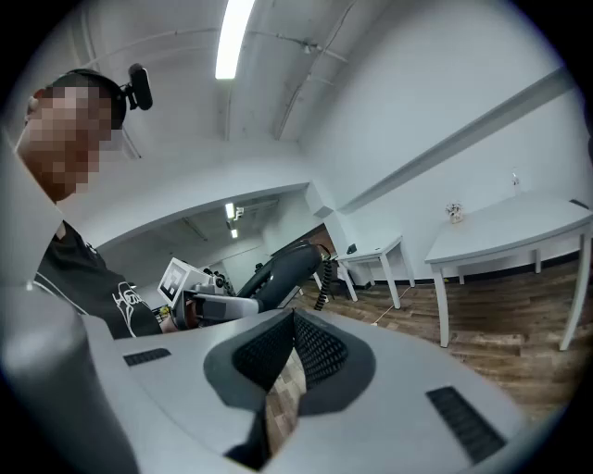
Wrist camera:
true distance the handset at (281, 269) to the surface at (185, 160) (feet) = 7.7
true distance the surface at (340, 134) to the surface at (195, 341) (feet) = 7.4
true distance the surface at (373, 318) to the surface at (176, 176) (feet) = 10.0
true distance the surface at (296, 264) to the surface at (346, 302) (feet) = 7.2
nearer item, the handset at (281, 269) vs the surface at (176, 176) = handset at (281, 269)
